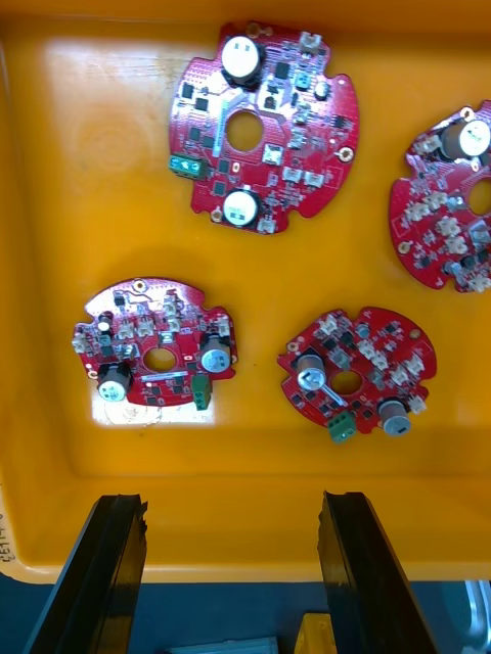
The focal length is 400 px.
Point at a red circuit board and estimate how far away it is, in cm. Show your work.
Pixel: (435, 189)
Endpoints: (439, 123), (439, 288)
Size in the image = 288 - 123 = 165 px
True size ≈ 8.4 cm
Distance = focal length · true size / size in the image = 400 · 8.4 / 165 = 20.4 cm
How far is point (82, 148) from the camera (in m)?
0.202
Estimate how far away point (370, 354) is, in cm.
22.8
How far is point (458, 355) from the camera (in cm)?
25.0
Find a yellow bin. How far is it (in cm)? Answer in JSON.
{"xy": [86, 182], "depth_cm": 20.8}
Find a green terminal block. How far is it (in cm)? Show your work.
Pixel: (179, 165)
Endpoints: (170, 162), (206, 171)
Size in the image = √((206 - 170)² + (171 - 162)²) = 37 px
True size ≈ 1.8 cm
Distance = focal length · true size / size in the image = 400 · 1.8 / 37 = 19.5 cm
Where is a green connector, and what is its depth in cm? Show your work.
Pixel: (343, 425)
Endpoints: (329, 433), (354, 421)
Size in the image = √((354 - 329)² + (433 - 421)²) = 28 px
True size ≈ 1.7 cm
Distance = focal length · true size / size in the image = 400 · 1.7 / 28 = 24.3 cm
